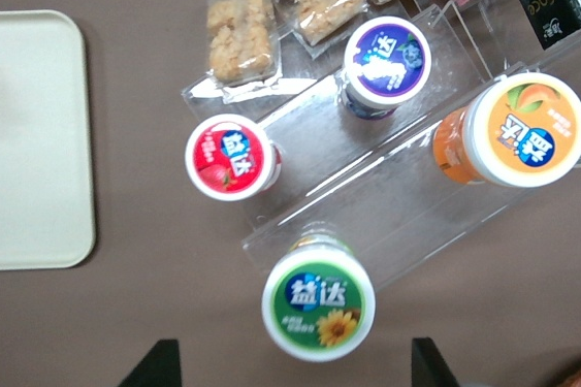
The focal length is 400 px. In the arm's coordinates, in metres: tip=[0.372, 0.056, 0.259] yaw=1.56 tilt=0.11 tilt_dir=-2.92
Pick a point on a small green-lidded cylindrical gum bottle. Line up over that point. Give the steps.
Small green-lidded cylindrical gum bottle: pixel (318, 303)
Going straight down, the gripper lands at: (306, 316)
Offset right in the picture ≈ 0.006 m
Offset up in the picture ≈ 0.006 m
Picture right, in the arm's axes = (cos(yaw), sin(yaw)) = (cos(1.56), sin(1.56)) = (0.011, 1.000)
Picture up, in the arm's axes = (-sin(yaw), cos(yaw)) = (-1.000, 0.011)
Move = offset right * picture right + offset up * picture up = 0.006 * (0.011, 1.000) + 0.006 * (-1.000, 0.011) = (-0.006, 0.006) m
Target = tip + move = (0.372, 0.056) + (-0.006, 0.006) = (0.366, 0.062) m
Length of the move = sqrt((-0.006)^2 + 0.006^2) = 0.008 m
Lined up before the move (within 0.02 m)? 0.008 < 0.02, so yes
